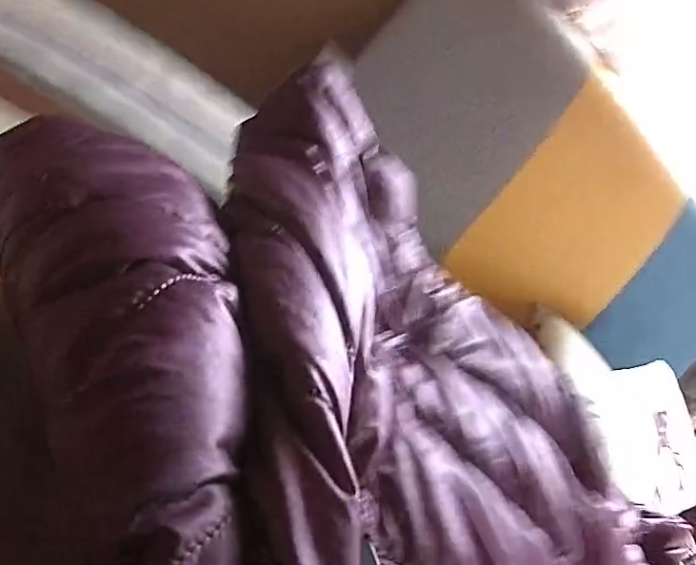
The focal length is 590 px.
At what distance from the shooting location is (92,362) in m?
0.09

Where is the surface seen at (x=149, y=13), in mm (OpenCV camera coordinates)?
(-439, -656, 1239)

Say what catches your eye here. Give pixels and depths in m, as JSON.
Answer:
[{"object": "headboard", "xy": [561, 148], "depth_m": 1.083}, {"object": "jacket", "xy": [132, 301], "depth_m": 0.096}]

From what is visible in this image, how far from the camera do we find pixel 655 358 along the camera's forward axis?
4.256 feet

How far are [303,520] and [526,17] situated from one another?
1130 millimetres

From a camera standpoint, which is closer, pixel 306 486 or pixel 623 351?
pixel 306 486

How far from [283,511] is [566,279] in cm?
119.8

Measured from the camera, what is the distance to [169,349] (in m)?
0.09

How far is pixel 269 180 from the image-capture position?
133 mm

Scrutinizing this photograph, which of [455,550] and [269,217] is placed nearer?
[269,217]

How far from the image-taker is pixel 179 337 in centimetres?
9.4

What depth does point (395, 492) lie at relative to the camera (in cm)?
21.3

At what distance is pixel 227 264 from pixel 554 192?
1.10m

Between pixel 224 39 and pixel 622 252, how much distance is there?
1.00 m

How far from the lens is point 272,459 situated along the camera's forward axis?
0.290 ft

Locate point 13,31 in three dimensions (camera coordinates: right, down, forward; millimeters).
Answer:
(-195, -163, 296)

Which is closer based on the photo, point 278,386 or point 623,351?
point 278,386

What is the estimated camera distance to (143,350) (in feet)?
0.29
